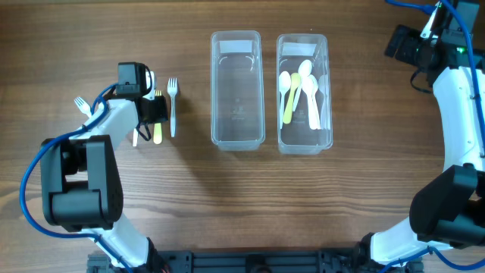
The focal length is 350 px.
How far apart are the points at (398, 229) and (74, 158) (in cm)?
53.7
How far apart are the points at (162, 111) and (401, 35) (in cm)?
56.7
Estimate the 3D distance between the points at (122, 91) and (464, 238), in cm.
65.6
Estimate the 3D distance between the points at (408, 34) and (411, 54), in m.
0.041
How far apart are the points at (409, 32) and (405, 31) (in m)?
0.021
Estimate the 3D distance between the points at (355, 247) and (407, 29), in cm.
46.9
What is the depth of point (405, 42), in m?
0.709
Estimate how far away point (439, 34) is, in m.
0.598
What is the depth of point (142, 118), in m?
0.707
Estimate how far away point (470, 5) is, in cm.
56.0
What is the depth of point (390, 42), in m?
0.734
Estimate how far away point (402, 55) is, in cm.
71.8
